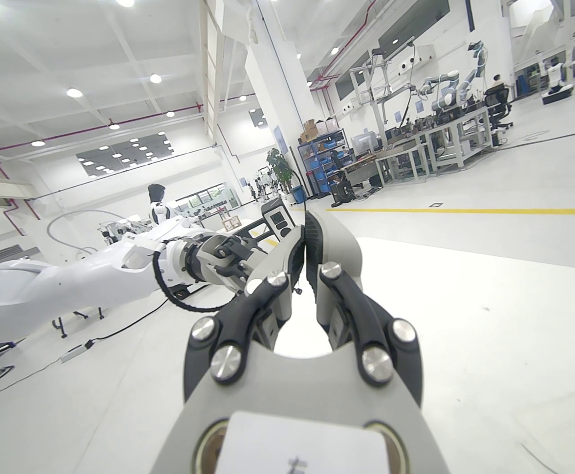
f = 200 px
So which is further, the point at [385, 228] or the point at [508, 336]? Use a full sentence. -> Seen from the camera, of the point at [385, 228] and the point at [508, 336] the further one is the point at [385, 228].
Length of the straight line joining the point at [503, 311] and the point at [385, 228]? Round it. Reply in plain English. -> Straight-line distance, the point at [503, 311] to the point at [385, 228]: 2.2 m.
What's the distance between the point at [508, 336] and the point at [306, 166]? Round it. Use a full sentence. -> The distance of the point at [508, 336] from the point at [306, 166] is about 5.1 m.
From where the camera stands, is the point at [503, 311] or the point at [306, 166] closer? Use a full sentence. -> Of the two, the point at [503, 311] and the point at [306, 166], the one nearest the camera is the point at [503, 311].
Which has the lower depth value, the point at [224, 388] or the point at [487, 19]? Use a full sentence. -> Between the point at [224, 388] and the point at [487, 19], the one closer to the camera is the point at [224, 388].
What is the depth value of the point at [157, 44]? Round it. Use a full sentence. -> Looking through the camera, the point at [157, 44] is about 4.6 m away.
